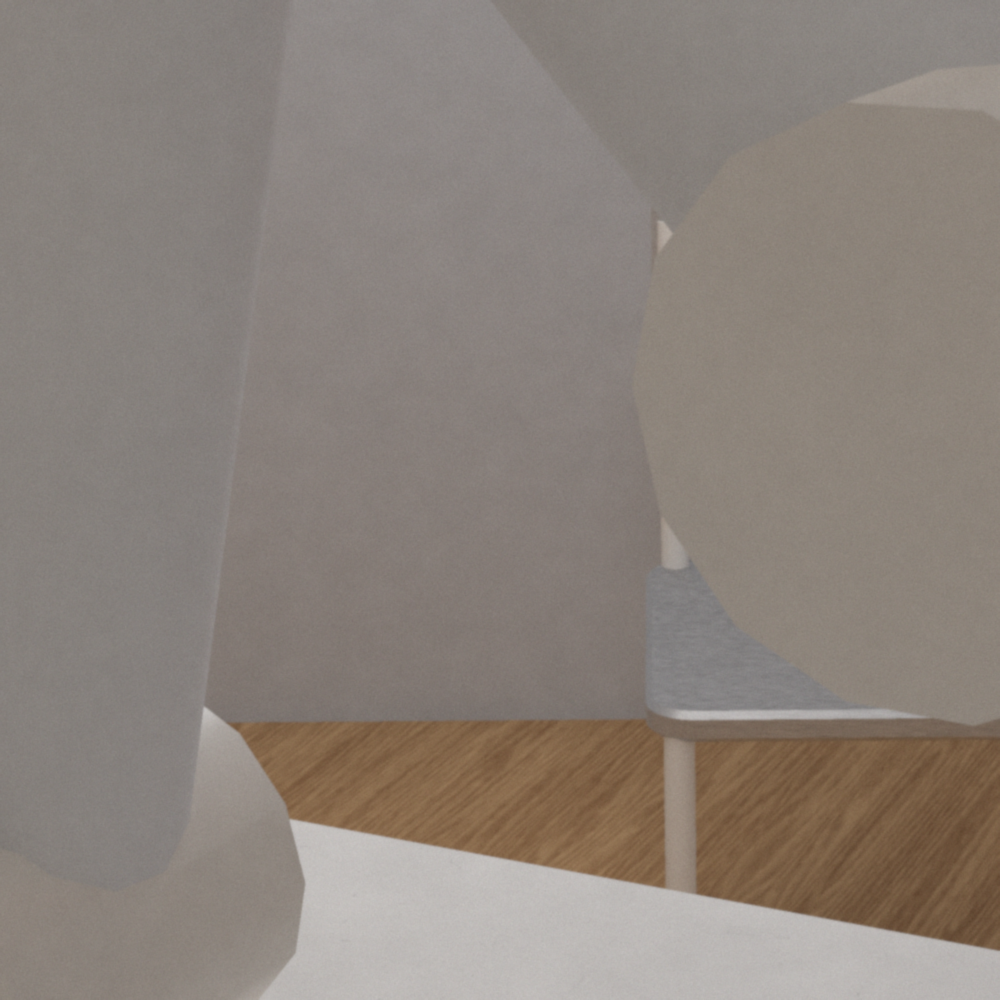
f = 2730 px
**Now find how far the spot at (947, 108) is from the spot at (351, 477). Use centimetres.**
310.6

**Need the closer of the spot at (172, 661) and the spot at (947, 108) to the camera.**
spot at (947, 108)

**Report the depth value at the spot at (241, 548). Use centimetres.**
356.9

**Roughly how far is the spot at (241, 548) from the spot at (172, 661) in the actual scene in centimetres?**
288.0

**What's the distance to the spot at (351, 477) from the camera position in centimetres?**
353.1

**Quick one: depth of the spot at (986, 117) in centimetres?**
43.3

